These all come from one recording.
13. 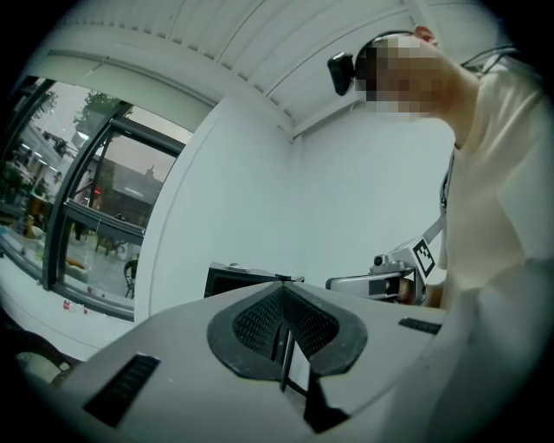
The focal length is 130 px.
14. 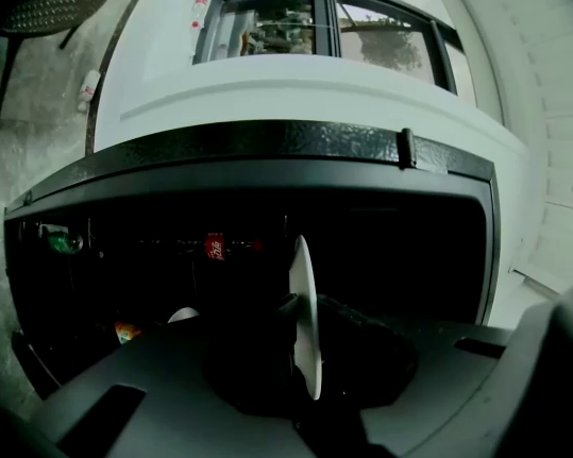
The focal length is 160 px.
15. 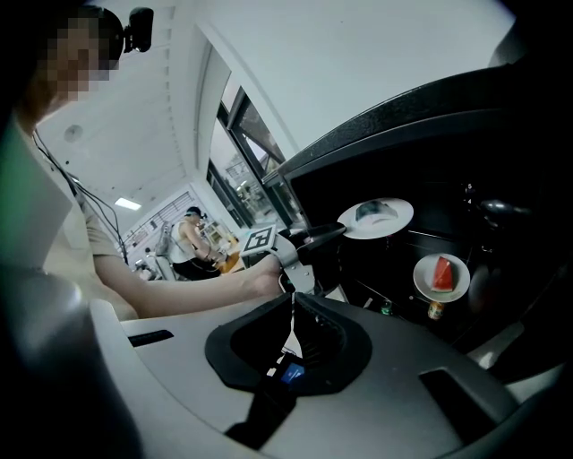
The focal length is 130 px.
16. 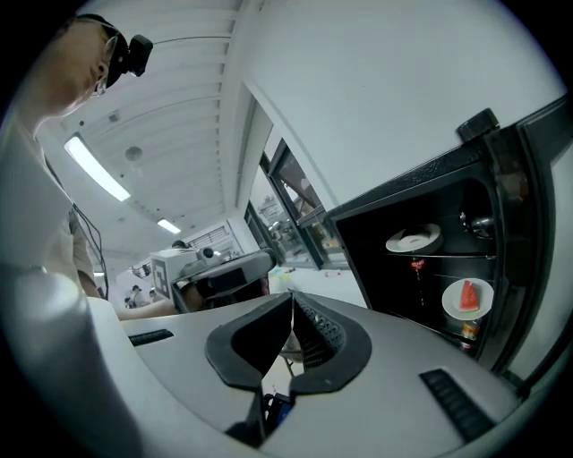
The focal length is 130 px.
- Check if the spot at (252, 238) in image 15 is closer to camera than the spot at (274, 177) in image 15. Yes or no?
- yes
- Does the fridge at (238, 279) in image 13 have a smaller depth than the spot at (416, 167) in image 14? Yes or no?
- no
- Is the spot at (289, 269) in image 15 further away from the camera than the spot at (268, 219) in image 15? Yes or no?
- no
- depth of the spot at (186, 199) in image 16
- approximately 2.691 m
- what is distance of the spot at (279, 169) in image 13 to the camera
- approximately 1.373 m
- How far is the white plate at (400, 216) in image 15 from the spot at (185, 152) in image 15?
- approximately 3.802 m
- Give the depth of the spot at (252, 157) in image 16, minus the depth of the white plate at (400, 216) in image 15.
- 1.638 m
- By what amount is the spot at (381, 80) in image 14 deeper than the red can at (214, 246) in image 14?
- approximately 0.063 m
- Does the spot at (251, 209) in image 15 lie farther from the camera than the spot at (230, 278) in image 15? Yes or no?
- yes
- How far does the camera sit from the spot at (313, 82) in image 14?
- approximately 0.339 m
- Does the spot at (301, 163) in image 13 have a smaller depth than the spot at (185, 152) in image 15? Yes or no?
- yes
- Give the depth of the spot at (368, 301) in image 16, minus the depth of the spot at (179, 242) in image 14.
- 0.088 m
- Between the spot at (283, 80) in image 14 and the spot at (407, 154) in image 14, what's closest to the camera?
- the spot at (407, 154) in image 14
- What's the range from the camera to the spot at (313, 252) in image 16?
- approximately 1.769 m
